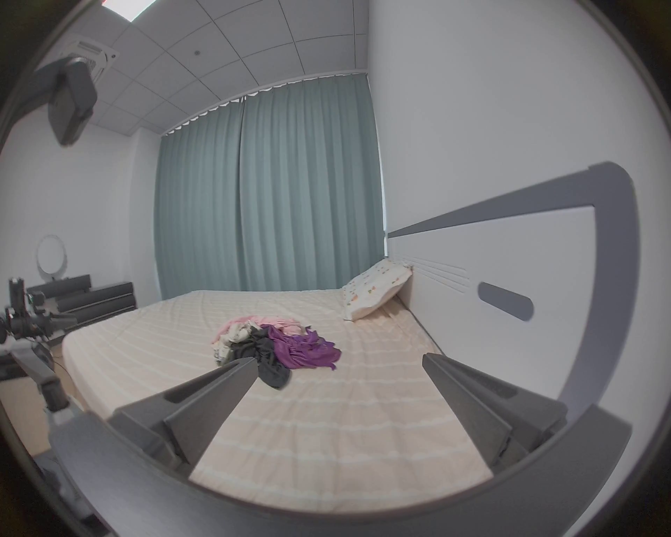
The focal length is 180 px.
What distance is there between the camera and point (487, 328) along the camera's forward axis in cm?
29.6

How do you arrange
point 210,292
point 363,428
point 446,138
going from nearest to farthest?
point 363,428 < point 446,138 < point 210,292

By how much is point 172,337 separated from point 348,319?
2.931 ft

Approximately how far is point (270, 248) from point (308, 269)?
480 mm

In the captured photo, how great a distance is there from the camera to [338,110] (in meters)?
1.627

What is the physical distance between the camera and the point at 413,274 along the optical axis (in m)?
0.820

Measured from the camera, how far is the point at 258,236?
6.251 ft

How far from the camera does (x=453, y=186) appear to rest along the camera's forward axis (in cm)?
42.1

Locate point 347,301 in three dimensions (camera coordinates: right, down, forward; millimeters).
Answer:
(70, 184, 1019)

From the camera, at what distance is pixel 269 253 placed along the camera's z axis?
191.8 centimetres

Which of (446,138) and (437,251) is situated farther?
(437,251)

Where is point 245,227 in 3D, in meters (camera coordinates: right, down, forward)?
(-1.011, -0.476, 1.907)

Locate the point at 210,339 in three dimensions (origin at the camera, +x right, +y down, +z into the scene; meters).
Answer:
(-0.570, 0.322, 0.703)

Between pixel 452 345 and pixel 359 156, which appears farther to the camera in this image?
pixel 359 156

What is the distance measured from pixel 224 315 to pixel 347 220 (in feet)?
4.534

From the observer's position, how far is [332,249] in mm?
1851

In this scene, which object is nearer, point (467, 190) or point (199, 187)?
point (467, 190)

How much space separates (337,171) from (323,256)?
901 mm

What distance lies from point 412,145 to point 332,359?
3.152 ft

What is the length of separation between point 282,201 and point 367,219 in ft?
3.005

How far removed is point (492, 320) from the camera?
0.281 metres

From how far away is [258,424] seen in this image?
31.2cm

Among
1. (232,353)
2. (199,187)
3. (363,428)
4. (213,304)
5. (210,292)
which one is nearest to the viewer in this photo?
(363,428)
